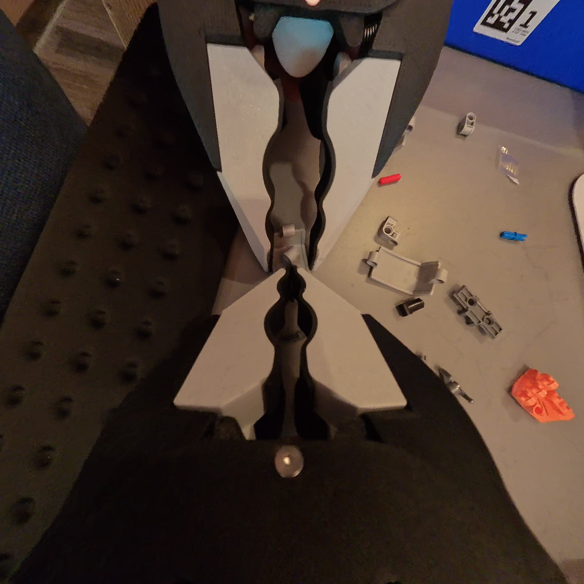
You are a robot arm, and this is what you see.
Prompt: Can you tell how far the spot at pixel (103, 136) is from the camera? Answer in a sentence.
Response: In camera coordinates, the spot at pixel (103, 136) has a depth of 14.3 centimeters.

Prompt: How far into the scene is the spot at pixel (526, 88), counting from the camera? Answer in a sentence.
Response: The camera is separated from the spot at pixel (526, 88) by 21.0 centimeters.

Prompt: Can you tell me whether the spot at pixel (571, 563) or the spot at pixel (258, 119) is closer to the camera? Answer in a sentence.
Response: Looking at the spot at pixel (571, 563) and the spot at pixel (258, 119), the camera sits closer to the spot at pixel (258, 119).

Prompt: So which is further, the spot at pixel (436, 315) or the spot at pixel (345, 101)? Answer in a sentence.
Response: Of the spot at pixel (436, 315) and the spot at pixel (345, 101), the one farther from the camera is the spot at pixel (436, 315).

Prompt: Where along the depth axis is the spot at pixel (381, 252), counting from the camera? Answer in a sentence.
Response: As far as I can tell, the spot at pixel (381, 252) is 16.7 centimeters from the camera.

